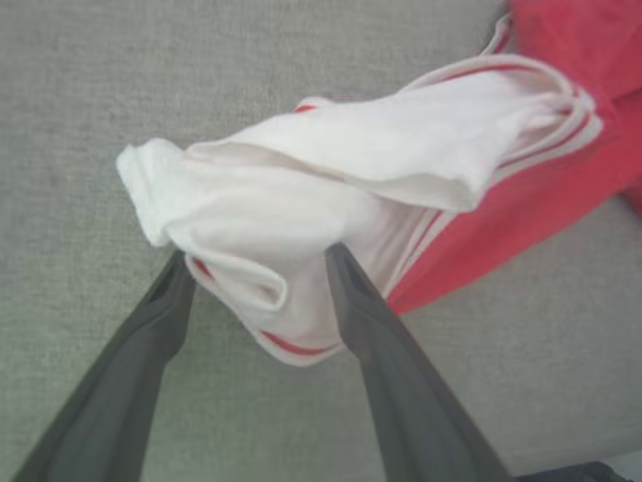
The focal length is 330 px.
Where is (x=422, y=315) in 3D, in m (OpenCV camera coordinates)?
(0.043, 0.032, 0.148)

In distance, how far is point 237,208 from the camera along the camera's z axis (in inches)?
3.79

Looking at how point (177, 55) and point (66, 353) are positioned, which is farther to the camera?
point (177, 55)

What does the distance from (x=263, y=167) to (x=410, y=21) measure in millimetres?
134

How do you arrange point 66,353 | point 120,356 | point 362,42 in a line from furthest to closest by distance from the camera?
point 362,42 → point 66,353 → point 120,356

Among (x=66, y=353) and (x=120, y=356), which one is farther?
(x=66, y=353)

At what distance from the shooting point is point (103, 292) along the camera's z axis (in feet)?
0.38

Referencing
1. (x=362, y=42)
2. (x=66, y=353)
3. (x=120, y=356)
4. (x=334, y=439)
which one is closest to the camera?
(x=120, y=356)

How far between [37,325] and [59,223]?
0.04m

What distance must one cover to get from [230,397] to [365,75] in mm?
154

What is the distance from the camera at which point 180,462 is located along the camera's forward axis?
0.382 feet

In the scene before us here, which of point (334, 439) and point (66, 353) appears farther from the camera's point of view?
point (334, 439)

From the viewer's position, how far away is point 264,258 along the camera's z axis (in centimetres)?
10.1

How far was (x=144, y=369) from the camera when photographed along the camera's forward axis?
64 millimetres

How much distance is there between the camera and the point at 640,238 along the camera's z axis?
18.9cm

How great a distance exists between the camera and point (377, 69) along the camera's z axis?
0.526 ft

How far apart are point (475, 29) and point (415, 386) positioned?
0.661 feet

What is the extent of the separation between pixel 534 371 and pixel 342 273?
125 mm

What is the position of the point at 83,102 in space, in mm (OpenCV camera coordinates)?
(-99, -58, 122)

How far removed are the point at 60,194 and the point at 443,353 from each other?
0.17m

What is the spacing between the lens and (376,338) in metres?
0.07

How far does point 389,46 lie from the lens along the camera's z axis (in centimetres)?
16.6

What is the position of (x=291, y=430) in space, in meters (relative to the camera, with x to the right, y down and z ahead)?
(-0.011, 0.074, 0.128)
